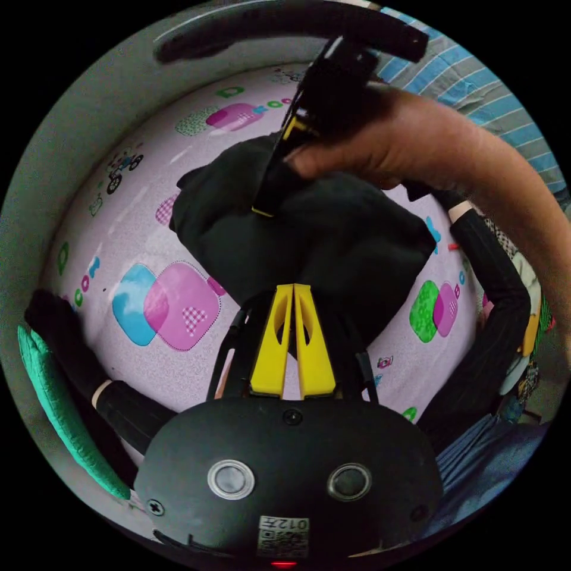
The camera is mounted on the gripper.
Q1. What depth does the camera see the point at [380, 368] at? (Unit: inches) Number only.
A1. 11.5

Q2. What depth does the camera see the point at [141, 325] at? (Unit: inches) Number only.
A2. 9.2

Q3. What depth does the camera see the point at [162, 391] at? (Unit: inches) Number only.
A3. 9.3

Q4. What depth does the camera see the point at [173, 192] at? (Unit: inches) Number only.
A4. 9.7

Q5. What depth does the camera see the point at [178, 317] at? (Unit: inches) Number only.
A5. 9.7

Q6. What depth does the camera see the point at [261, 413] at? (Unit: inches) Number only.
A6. 1.9

